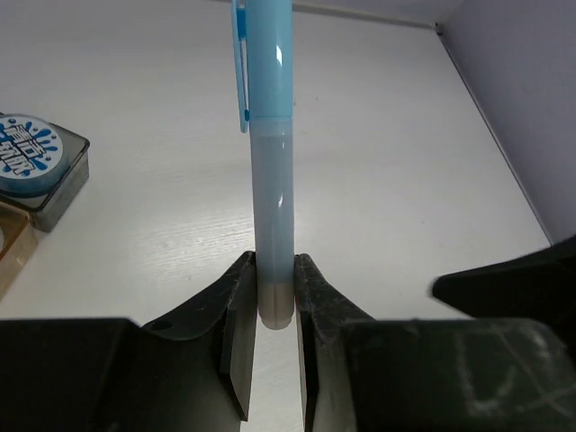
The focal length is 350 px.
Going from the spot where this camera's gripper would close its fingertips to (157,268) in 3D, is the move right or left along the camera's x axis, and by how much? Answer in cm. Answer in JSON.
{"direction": "left", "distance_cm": 13.1}

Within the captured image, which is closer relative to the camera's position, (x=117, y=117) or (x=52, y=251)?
(x=52, y=251)

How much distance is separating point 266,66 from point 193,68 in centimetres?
41.9

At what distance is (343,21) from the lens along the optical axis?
657mm

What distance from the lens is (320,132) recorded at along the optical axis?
52.4 centimetres

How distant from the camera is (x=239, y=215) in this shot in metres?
0.42

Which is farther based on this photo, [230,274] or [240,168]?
[240,168]

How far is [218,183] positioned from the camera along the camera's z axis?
423mm

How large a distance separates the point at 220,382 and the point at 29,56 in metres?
0.48

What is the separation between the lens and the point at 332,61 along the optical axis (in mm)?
599

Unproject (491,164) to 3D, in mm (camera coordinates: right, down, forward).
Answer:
(394, -112, 685)

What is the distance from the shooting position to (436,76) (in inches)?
28.34

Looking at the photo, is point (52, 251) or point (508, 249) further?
point (508, 249)

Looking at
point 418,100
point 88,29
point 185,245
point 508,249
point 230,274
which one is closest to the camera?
point 230,274

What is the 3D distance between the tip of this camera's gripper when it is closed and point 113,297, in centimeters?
25.2

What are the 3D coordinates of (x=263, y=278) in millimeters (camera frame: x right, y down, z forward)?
(-9, 18, 110)

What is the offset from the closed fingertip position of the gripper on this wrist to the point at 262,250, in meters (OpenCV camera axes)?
(-0.004, -0.006, -0.027)

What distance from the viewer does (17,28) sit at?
39.1 cm

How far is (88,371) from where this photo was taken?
3.1 centimetres

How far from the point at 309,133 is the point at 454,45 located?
1.844ft

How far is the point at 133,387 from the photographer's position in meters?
0.03

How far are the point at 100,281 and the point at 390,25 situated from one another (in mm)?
715

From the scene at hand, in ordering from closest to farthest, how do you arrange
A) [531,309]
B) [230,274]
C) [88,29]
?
[230,274], [531,309], [88,29]

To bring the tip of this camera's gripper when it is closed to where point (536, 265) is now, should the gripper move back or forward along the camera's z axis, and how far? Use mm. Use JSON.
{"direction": "forward", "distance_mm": 34}

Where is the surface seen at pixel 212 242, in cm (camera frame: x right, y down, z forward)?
(-8.7, 2.4, 39.3)

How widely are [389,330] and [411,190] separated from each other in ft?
1.84

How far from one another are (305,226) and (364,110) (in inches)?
10.02
